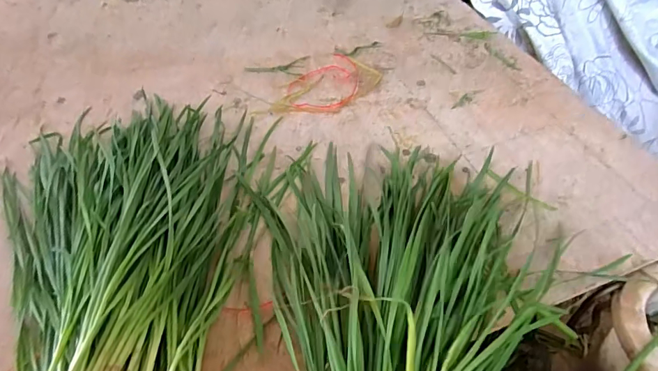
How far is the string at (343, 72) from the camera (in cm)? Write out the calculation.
Endpoints: (292, 110), (358, 68)
Actual size ≈ 12.1 cm
Apparent size = √((358 - 292)² + (110 - 68)²) = 78 px
Focal length ≈ 430 px
Depth = focal length · actual size / apparent size = 430 · 12.1 / 78 = 66.7 cm
